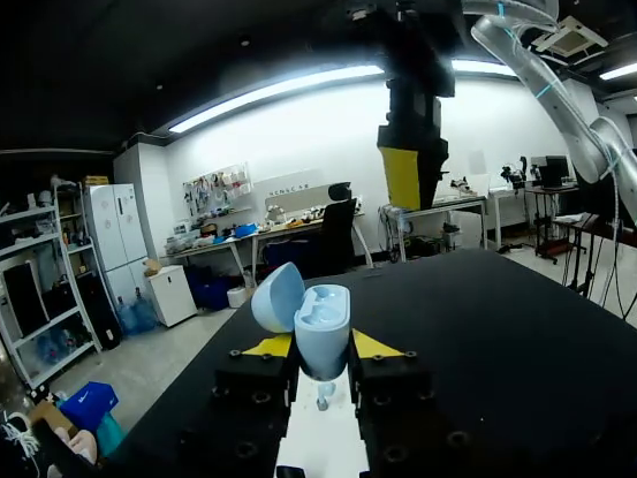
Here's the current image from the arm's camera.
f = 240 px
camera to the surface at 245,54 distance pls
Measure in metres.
2.39 metres.
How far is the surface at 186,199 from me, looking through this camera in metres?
Roughly 3.32 metres from the viewpoint.
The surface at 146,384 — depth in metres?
It's about 1.26 metres away.
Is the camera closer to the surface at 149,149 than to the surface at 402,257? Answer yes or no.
no
